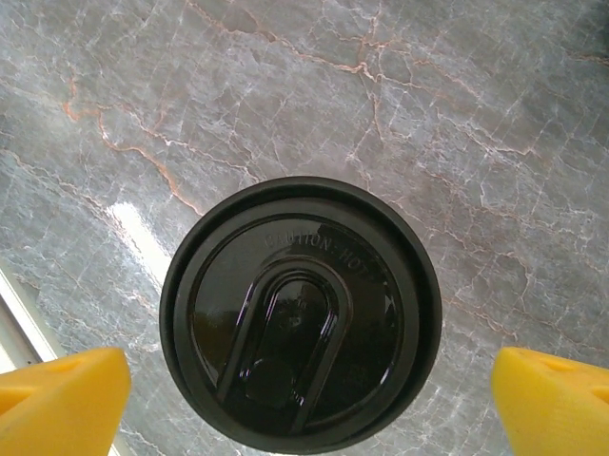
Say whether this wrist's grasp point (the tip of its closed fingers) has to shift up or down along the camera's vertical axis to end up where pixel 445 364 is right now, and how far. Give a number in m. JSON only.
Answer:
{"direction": "down", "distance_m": 0.042}

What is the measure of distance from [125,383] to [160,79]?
0.618 feet

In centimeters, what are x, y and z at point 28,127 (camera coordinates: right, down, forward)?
(-17.2, -6.0, 22.6)

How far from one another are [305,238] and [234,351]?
0.042m

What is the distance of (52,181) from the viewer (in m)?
0.223

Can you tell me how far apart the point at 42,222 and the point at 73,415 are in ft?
0.629

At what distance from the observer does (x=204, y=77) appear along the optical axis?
222mm

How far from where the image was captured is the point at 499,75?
0.692 ft

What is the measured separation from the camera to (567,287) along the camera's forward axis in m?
0.202

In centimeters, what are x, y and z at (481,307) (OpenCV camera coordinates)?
(9.6, 4.6, 20.4)

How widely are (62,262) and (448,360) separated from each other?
9.08 inches

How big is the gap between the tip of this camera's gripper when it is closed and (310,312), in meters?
0.027

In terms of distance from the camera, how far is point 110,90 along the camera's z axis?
0.738ft

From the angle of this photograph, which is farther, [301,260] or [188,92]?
[188,92]

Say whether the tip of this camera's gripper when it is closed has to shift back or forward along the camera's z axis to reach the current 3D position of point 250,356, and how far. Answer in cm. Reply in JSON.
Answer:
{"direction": "forward", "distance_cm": 2.4}

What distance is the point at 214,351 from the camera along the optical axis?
12.0cm

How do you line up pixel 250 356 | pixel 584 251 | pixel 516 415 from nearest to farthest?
1. pixel 516 415
2. pixel 250 356
3. pixel 584 251

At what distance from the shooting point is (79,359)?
3.21 inches

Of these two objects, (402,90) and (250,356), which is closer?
(250,356)

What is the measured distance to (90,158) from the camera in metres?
0.223

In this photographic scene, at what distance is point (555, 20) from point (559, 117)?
0.185ft

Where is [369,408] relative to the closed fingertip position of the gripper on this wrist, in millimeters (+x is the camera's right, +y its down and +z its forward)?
(19, 22, 21)

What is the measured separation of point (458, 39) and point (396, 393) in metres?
0.197

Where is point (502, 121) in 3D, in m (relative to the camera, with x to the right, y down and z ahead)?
(0.110, -0.059, 0.209)

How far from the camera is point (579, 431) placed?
0.214 ft

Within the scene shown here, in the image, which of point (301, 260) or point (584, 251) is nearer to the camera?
point (301, 260)

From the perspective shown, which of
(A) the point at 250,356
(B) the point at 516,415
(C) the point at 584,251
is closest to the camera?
(B) the point at 516,415
